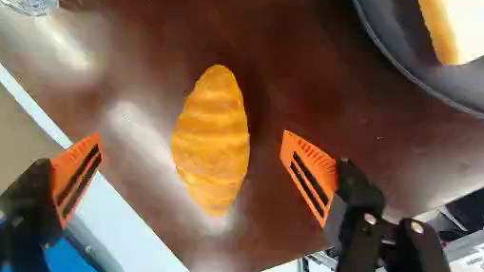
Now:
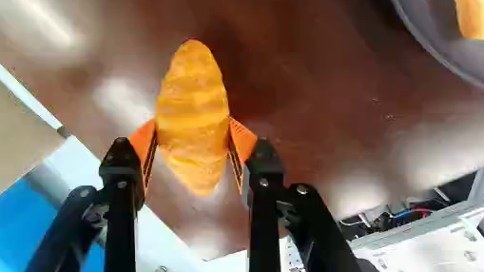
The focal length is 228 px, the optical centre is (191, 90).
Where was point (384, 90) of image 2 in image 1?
[372, 112]
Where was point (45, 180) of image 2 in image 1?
hidden
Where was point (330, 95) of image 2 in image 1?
[321, 116]
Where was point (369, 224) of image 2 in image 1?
hidden
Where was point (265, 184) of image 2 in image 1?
on the gripper
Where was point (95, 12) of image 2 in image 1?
[108, 41]
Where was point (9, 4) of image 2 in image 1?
[32, 33]
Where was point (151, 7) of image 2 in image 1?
[157, 36]
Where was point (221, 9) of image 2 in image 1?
[218, 38]
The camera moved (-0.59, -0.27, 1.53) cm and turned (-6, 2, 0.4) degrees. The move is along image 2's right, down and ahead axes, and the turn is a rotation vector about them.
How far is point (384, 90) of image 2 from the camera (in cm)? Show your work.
In image 1: (372, 112)
Lens distortion: small
With the camera's turn undone = (372, 112) rotated by (6, -2, -0.4) degrees = (359, 87)
Parallax in x = 359 − 384 = -25 px
Pixels from centre = 359 − 191 = 168 px
Depth = (focal length × move right − pixels from centre × move ahead) / parallax = (228 × (-0.59) − 168 × 1.53) / (-25) = (-134.52 − 257.04) / (-25) = -391.56 / (-25) = 15.7 cm
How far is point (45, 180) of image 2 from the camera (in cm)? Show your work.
In image 1: hidden, so can't triangulate
Depth by eye ≈ 171.0 cm
